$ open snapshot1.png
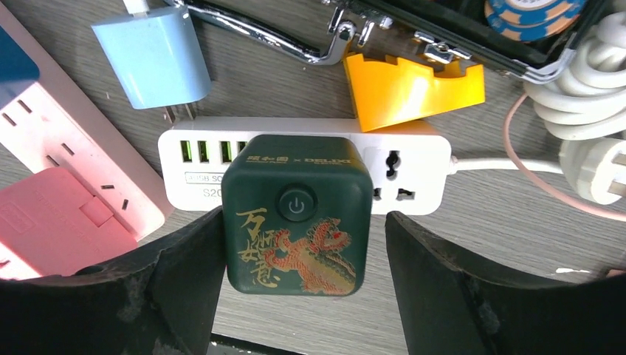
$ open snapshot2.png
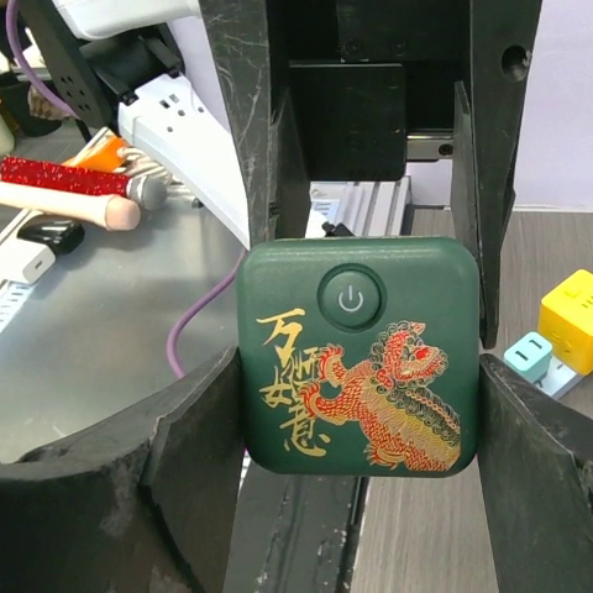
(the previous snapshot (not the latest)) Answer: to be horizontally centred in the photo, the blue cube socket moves right.
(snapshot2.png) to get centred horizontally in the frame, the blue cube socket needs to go left.
